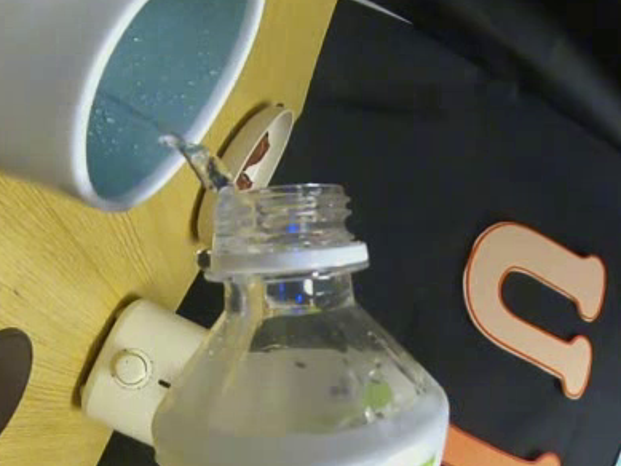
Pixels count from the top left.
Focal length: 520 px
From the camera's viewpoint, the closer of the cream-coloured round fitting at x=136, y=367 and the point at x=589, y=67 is the cream-coloured round fitting at x=136, y=367.
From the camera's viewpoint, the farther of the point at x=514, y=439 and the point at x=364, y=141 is the point at x=364, y=141.
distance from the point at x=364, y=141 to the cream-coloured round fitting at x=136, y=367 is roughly 626 mm
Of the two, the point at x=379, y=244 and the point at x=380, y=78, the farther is the point at x=380, y=78.
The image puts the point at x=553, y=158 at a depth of 990 mm.
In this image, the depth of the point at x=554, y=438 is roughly 728 mm.
